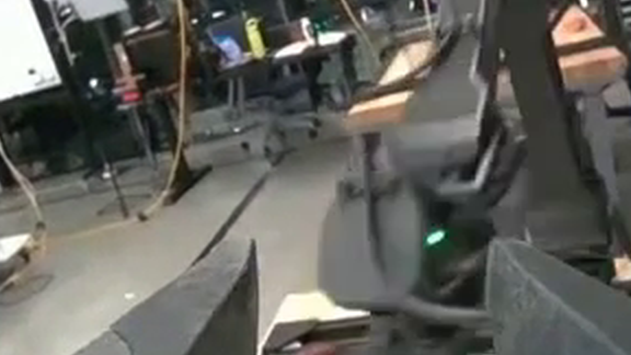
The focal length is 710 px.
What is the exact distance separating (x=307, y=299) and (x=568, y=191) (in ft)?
1.40

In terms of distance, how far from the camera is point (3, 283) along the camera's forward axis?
4.05 metres

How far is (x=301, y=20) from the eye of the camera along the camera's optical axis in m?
4.55

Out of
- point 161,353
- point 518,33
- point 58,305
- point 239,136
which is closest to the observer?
point 161,353

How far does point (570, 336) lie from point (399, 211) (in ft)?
0.93

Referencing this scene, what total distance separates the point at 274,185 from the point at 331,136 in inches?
34.32

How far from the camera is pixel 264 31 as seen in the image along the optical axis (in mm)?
4445

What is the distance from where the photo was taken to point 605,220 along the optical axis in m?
0.69

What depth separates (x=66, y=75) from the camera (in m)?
4.44

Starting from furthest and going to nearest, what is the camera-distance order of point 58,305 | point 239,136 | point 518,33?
1. point 239,136
2. point 58,305
3. point 518,33

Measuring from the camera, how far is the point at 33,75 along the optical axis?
171.67 inches

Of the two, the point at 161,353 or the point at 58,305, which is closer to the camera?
the point at 161,353

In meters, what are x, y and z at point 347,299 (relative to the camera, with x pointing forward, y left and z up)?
(0.362, -0.016, -0.061)

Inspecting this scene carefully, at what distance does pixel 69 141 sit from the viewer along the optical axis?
4.72m

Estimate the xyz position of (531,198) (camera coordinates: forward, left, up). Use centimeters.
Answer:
(69.2, -20.9, -2.0)

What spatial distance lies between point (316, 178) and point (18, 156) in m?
2.06

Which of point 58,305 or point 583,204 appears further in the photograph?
point 58,305

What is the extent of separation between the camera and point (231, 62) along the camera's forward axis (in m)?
4.39

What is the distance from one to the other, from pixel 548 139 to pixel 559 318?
2.006ft

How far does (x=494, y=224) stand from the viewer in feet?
1.28

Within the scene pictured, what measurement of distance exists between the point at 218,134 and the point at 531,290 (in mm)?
5335

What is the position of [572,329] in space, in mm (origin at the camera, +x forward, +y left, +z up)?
(79, -28, -17)

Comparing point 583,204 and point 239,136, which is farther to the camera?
point 239,136
